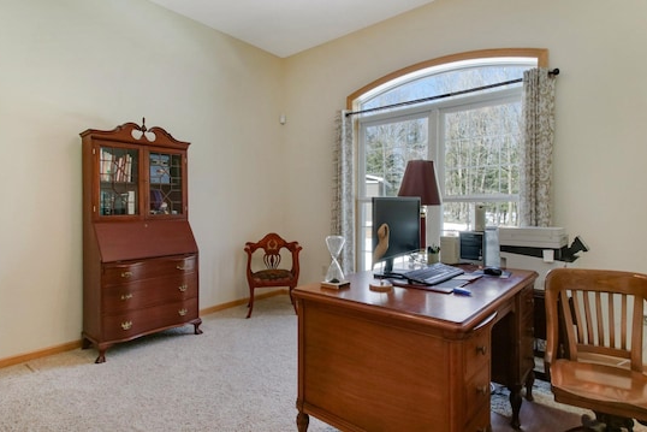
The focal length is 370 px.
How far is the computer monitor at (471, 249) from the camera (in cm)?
250.0
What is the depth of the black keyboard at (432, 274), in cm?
199.5
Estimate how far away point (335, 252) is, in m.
1.821
